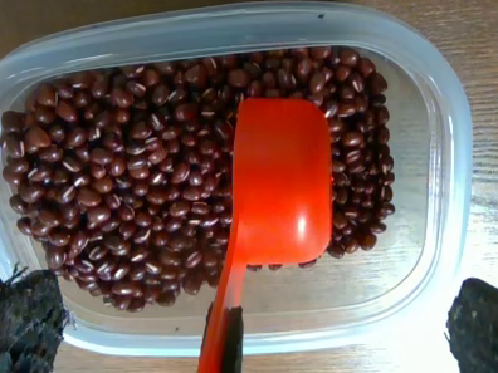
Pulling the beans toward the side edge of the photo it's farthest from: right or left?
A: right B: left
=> A
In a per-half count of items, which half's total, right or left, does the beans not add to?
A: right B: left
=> A
